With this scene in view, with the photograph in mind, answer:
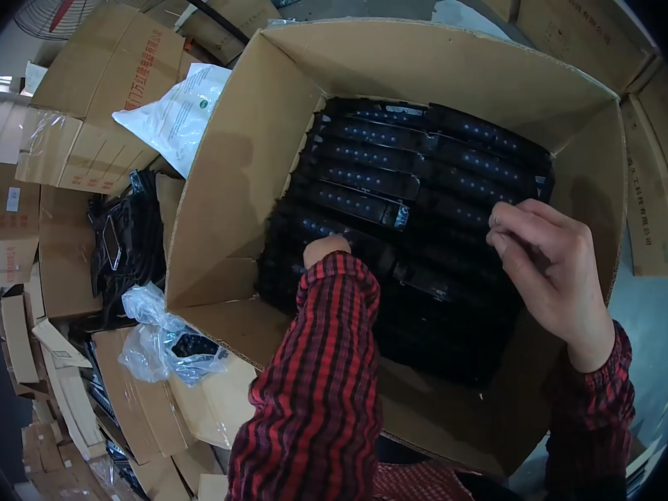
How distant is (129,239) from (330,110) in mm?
565

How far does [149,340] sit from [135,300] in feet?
0.854

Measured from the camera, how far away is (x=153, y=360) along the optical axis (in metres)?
0.597

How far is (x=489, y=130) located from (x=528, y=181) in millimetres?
126

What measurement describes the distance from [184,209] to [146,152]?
1.143 feet

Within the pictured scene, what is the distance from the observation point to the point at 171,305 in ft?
1.165

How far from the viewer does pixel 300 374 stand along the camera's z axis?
0.173 meters

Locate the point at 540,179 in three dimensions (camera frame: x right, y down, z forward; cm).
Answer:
(40.7, -14.1, 36.7)

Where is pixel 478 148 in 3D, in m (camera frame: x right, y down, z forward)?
(0.281, -0.198, 0.413)

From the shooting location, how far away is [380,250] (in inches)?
15.83

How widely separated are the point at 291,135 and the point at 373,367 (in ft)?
1.515

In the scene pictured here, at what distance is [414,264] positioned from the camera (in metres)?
0.446

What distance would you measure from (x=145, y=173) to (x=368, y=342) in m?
0.633

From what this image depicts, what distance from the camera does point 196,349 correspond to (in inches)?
23.87

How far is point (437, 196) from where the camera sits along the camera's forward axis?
441 millimetres

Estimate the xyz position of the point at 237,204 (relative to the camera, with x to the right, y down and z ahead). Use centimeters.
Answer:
(-17.0, -8.2, 42.5)

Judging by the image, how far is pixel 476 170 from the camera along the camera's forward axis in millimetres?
421

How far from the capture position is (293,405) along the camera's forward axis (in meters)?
0.143
